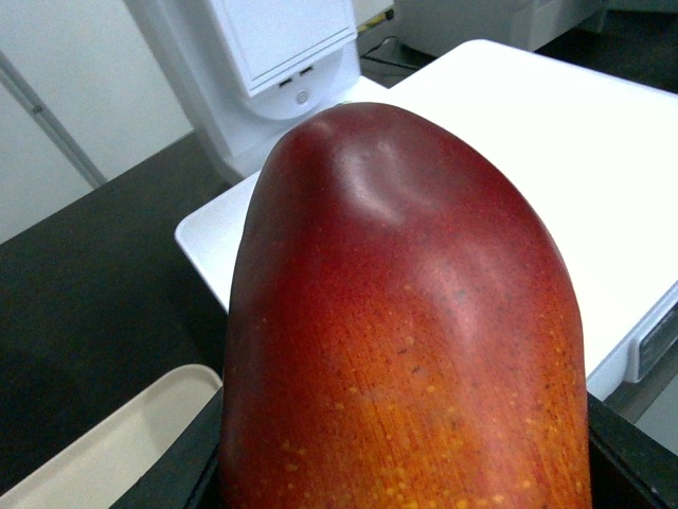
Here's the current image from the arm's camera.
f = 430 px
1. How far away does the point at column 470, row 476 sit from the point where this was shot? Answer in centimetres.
5.6 centimetres
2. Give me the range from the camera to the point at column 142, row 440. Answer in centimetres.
32.3 centimetres
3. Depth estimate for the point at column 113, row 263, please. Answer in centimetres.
47.0 centimetres
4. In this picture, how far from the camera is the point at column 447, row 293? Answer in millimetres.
62 millimetres
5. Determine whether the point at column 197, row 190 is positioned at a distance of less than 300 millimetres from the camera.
no
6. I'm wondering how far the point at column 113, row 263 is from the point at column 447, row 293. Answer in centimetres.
49.3 centimetres
